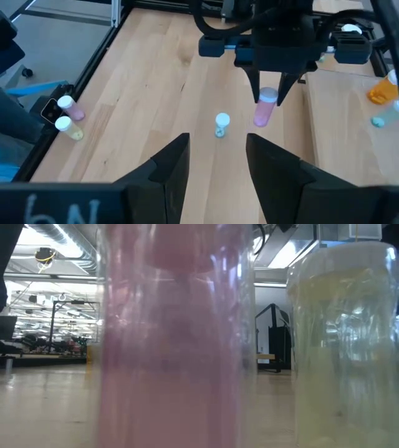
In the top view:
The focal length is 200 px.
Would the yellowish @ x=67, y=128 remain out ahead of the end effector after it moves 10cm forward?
yes
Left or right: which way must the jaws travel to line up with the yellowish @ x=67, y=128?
left
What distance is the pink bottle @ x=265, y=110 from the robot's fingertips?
roughly 19.9cm
